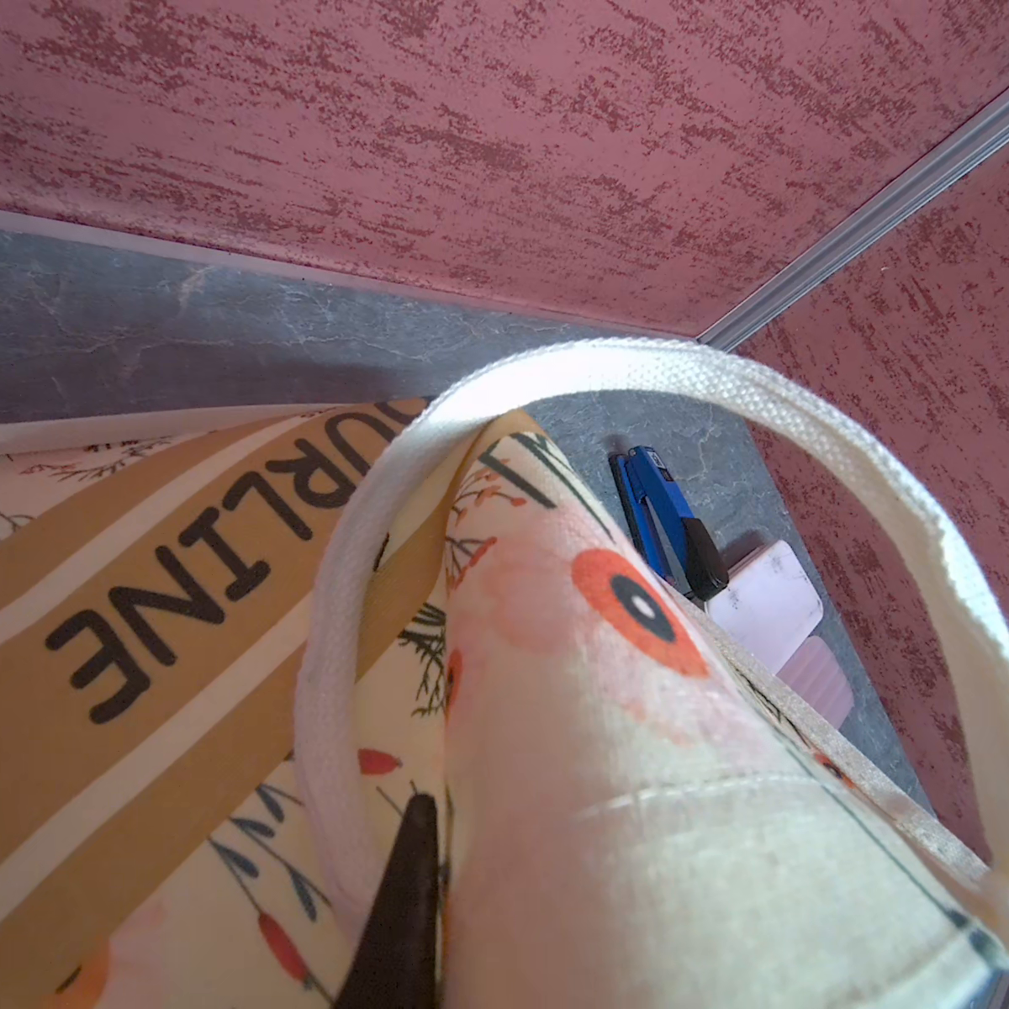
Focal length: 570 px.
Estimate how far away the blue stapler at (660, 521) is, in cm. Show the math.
Physical span ≈ 15.2 cm
Endpoints: (616, 453), (710, 596)
Apparent span = sqrt((710 - 616)^2 + (596 - 453)^2) = 171 px
Distance = focal length * physical span / apparent span = 570 * 15.2 / 171 = 50.7 cm
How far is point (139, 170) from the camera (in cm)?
36.3
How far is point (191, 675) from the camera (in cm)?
15.5
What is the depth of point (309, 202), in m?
0.42
